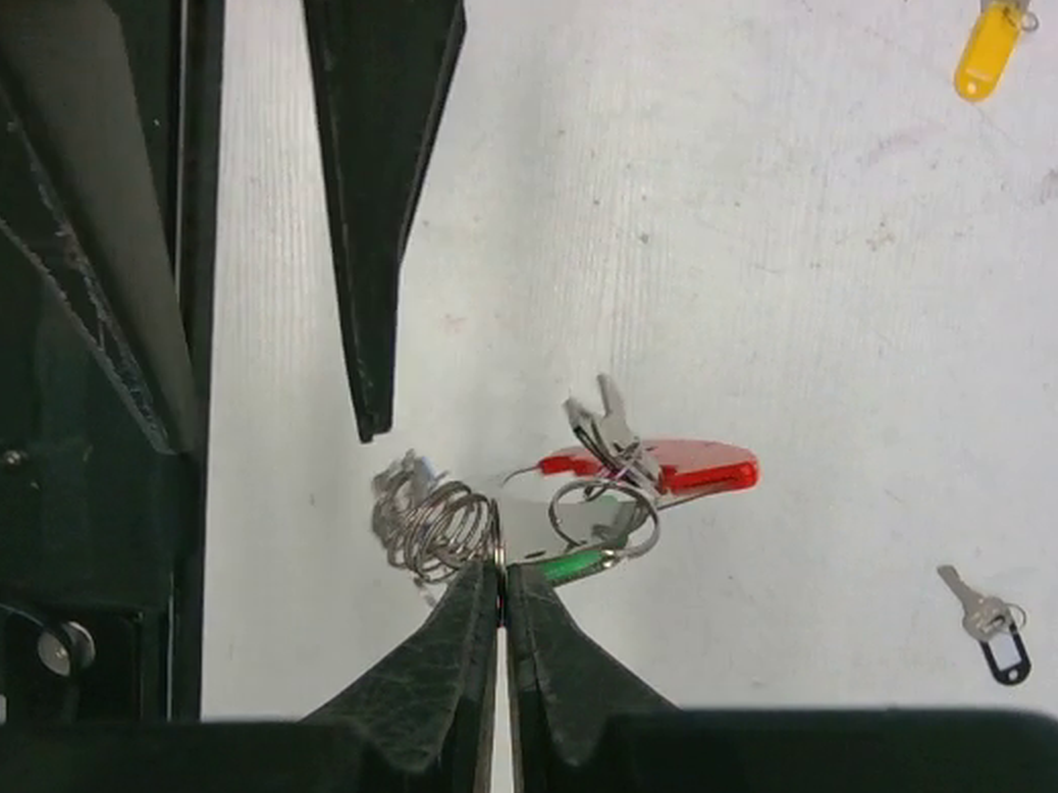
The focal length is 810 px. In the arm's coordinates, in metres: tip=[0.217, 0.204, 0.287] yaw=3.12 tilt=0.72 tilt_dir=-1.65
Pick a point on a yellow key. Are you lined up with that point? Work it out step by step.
Yellow key: pixel (993, 37)
Spot straight below the gripper: (480, 435)
Offset right in the picture ≈ 0.266 m
Offset up in the picture ≈ 0.208 m
Picture right, in the arm's axes = (cos(yaw), sin(yaw)) = (cos(3.12), sin(3.12)) = (-1.000, 0.022)
Picture up, in the arm's axes = (-sin(yaw), cos(yaw)) = (-0.022, -1.000)
Move = offset right * picture right + offset up * picture up = 0.266 * (-1.000, 0.022) + 0.208 * (-0.022, -1.000) = (-0.271, -0.202) m
Target = tip + move = (0.217, 0.204) + (-0.271, -0.202) = (-0.054, 0.002) m
Length of the move = sqrt((-0.271)^2 + (-0.202)^2) = 0.338 m
Lined up (within 0.02 m)? 0.338 >= 0.02, so no
